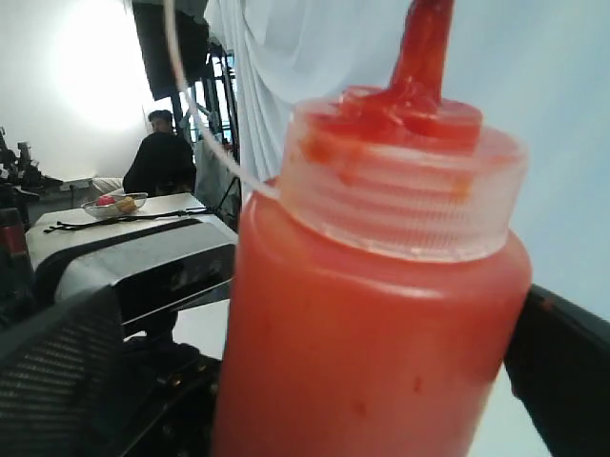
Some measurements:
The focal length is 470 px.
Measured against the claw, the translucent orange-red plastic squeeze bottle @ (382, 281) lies right.
